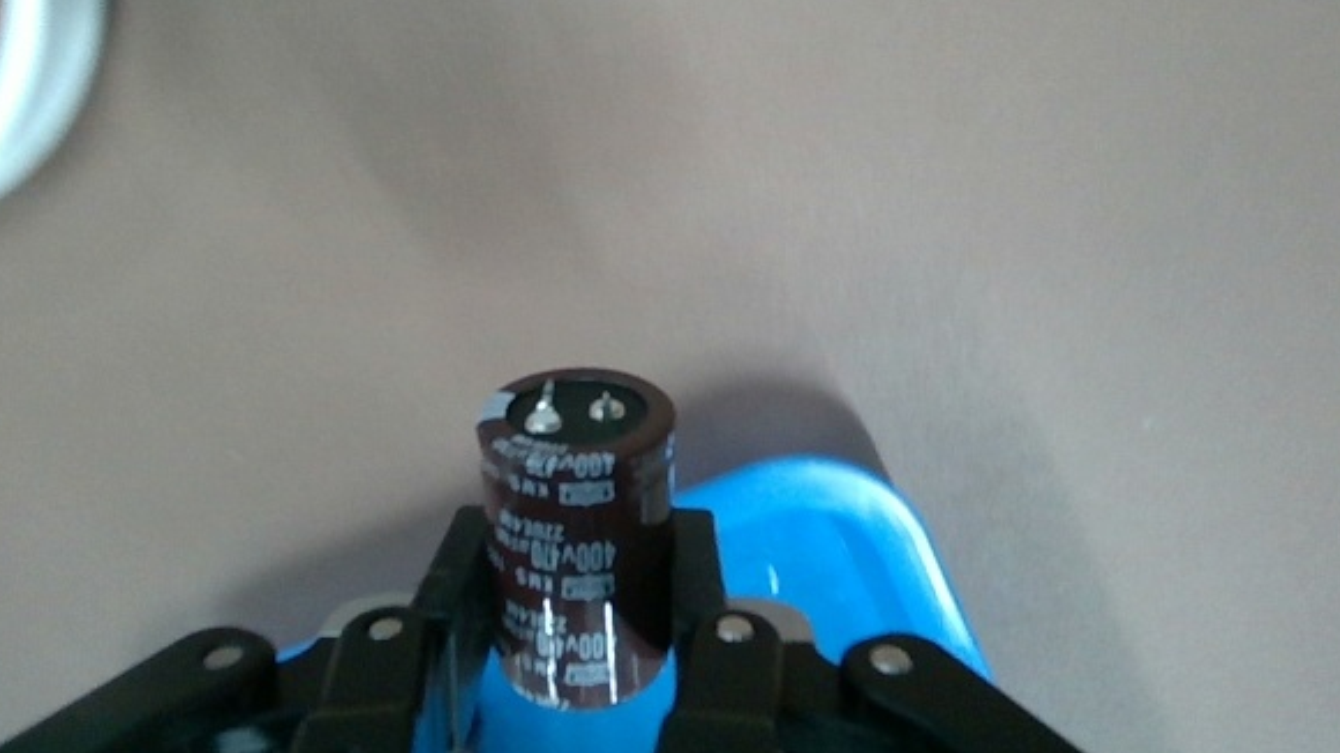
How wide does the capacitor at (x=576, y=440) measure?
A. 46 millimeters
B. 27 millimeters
B. 27 millimeters

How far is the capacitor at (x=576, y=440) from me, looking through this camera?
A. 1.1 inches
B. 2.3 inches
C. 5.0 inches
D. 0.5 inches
C. 5.0 inches

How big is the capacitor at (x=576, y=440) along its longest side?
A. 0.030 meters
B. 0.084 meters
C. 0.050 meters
C. 0.050 meters

